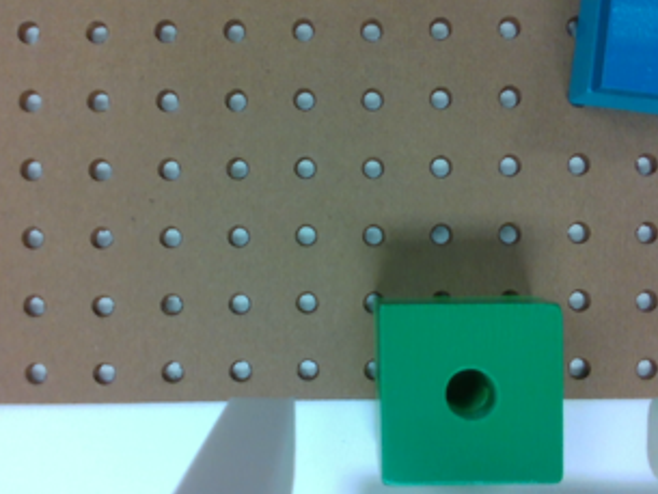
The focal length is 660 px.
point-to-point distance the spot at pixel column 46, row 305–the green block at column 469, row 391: 15.4 cm
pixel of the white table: column 89, row 451
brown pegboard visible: yes
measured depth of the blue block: 21.2 cm
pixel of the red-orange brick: not in the image
